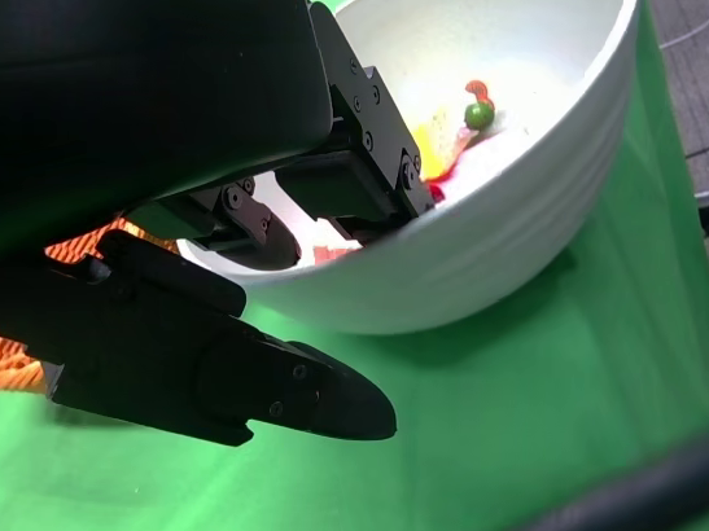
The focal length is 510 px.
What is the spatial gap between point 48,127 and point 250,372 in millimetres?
67

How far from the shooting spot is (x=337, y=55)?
131 millimetres

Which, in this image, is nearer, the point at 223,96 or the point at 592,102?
the point at 223,96

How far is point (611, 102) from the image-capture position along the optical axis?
14.4 cm

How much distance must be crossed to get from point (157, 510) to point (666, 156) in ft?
1.586

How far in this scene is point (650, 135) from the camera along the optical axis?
41.8 cm

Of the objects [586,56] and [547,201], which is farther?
[586,56]

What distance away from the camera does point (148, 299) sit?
0.336ft

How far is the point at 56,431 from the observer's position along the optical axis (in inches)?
13.72

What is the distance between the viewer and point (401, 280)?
16.0cm

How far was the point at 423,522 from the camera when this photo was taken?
0.185 metres

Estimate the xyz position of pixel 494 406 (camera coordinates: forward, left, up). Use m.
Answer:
(0.199, -0.055, -0.055)

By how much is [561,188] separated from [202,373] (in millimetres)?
110

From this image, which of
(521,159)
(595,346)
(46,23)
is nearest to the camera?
(46,23)

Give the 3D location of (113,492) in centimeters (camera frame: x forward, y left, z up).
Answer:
(28.0, 13.7, -12.9)

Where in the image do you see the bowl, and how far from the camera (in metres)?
(504, 216), 0.142 metres

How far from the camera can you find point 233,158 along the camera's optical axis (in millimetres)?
86

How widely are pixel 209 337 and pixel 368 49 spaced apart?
218mm
